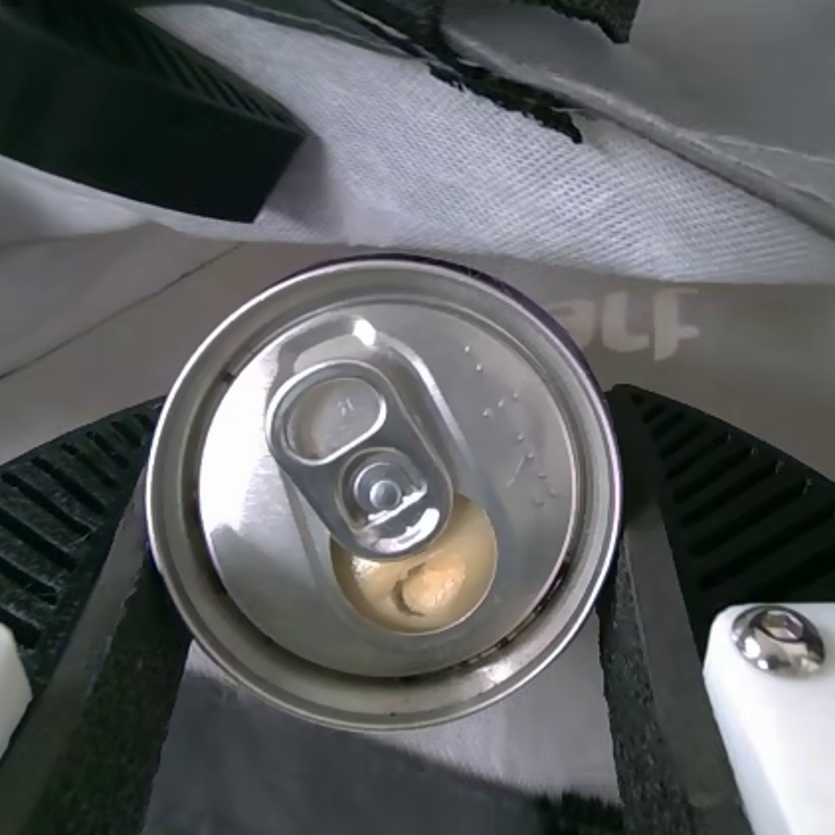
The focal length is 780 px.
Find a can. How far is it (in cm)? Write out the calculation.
Location: (386, 483)
Opposite edges: (147, 493), (620, 493)
Apparent size = 620 - 147 = 473 px
Real size ~ 5.4 cm
Distance = focal length * real size / apparent size = 780 * 5.4 / 473 = 8.9 cm
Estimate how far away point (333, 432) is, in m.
0.087
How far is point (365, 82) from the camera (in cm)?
14.6
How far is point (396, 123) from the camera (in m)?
0.149
